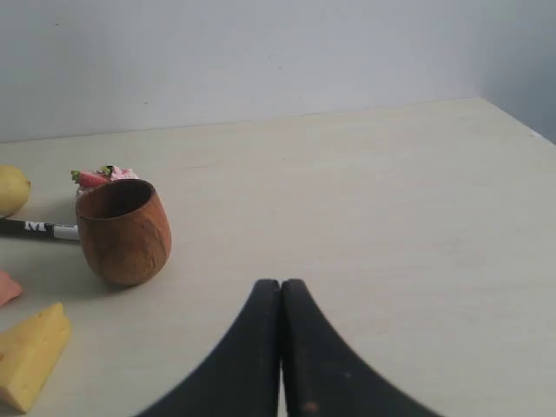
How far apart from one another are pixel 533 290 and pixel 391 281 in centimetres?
11.3

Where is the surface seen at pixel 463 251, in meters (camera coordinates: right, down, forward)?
(0.173, 0.056, 0.398)

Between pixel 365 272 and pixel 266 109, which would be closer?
pixel 365 272

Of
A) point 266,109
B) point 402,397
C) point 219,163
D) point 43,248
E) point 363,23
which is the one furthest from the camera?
point 266,109

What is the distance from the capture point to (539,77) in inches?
27.85

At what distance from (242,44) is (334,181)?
0.26 metres

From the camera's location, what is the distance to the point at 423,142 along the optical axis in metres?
0.59

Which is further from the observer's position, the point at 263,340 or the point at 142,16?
the point at 142,16

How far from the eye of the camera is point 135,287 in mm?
381

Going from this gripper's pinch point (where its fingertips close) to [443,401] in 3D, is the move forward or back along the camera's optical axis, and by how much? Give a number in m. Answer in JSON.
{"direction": "forward", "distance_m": 0.158}

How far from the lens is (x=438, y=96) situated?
706mm

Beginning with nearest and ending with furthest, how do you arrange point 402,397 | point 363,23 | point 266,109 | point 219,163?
point 402,397 < point 219,163 < point 363,23 < point 266,109

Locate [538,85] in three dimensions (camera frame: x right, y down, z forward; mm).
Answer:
(433, -175, 715)

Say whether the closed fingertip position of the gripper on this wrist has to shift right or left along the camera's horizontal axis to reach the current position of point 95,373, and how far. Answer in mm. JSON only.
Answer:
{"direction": "left", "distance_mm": 131}

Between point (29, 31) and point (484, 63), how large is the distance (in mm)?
669

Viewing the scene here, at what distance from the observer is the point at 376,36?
0.64 m

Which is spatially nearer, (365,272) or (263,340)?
(263,340)

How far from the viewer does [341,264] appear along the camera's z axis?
0.39 metres

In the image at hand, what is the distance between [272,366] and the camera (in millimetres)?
77

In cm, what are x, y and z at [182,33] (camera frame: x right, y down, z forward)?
(-13.3, -22.2, 60.6)

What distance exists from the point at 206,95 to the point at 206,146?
0.09 meters

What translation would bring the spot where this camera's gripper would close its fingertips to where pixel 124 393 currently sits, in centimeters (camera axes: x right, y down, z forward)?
(-10.6, 10.5, 17.6)

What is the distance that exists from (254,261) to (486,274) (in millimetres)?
204

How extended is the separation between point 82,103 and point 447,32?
55.8 centimetres

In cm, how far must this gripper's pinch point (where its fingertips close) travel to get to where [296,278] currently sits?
27.1

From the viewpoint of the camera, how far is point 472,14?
637 mm

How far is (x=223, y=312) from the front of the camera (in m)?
0.35
